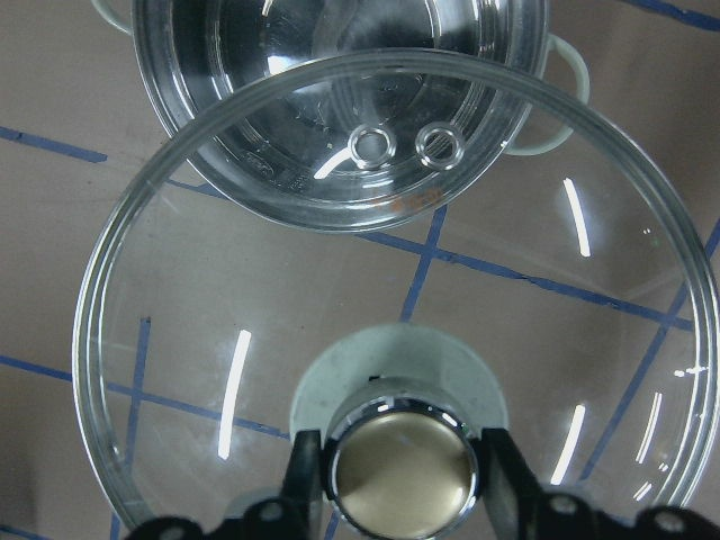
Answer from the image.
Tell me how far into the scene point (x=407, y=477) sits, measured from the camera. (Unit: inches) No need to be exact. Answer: Depth: 6 inches.
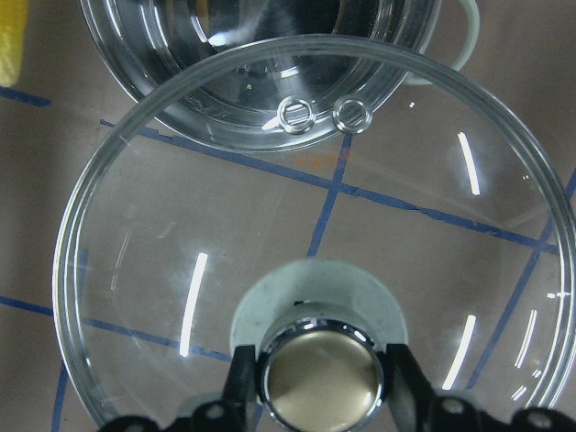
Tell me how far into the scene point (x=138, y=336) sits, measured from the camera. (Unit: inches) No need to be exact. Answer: Depth: 17 inches.
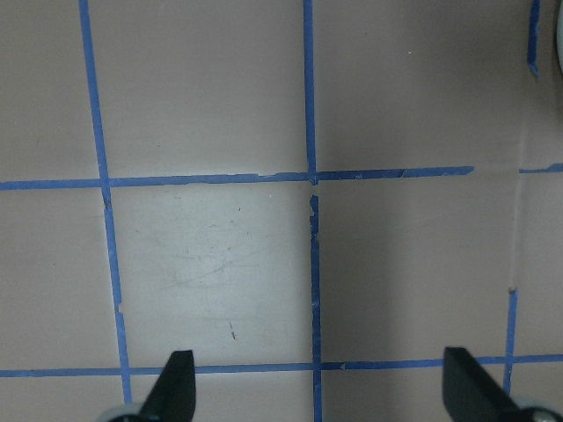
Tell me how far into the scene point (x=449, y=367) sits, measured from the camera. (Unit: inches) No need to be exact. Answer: Depth: 5 inches.
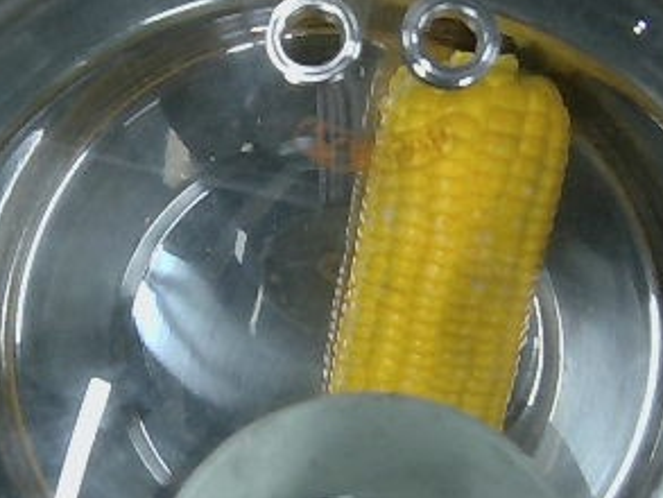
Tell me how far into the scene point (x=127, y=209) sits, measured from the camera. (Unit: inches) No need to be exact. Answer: Depth: 11 inches.
